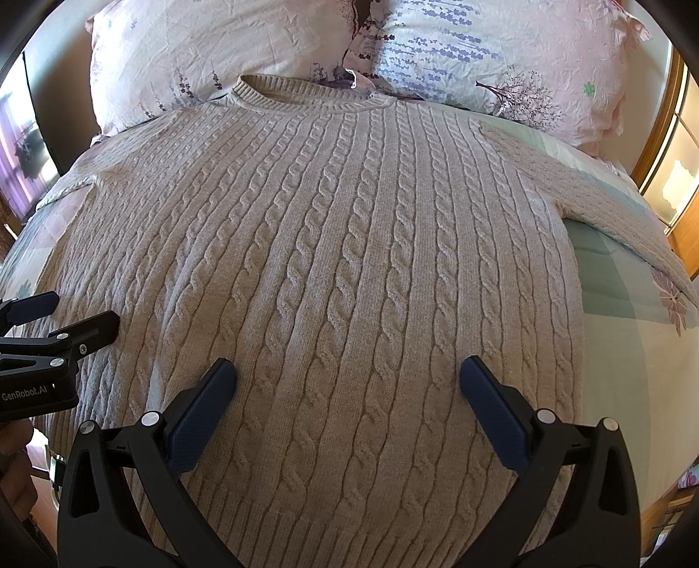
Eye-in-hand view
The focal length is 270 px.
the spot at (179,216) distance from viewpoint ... 14.2 centimeters
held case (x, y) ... Not visible
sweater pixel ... (542,327)
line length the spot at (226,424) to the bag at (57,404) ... Bag not found
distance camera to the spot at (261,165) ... 17.1 centimeters
